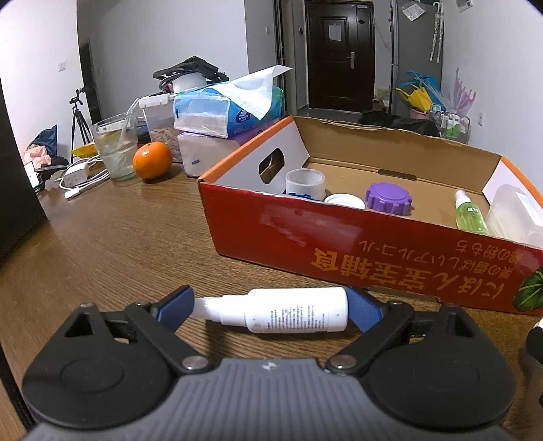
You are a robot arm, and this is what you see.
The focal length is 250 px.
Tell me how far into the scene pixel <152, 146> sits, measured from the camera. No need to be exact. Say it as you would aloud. Thirty-five centimetres
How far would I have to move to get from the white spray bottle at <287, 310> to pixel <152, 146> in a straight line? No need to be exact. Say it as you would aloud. Thirty-three centimetres
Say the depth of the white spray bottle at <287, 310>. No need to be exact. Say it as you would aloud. Fourteen centimetres
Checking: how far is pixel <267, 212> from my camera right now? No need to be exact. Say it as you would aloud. Seventeen centimetres
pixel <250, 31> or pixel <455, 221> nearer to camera Pixel <455, 221>
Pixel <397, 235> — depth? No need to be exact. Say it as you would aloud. Fourteen centimetres
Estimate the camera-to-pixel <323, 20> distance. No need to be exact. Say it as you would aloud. Three hundred twenty centimetres
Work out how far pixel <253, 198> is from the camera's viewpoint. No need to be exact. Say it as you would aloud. Seventeen centimetres
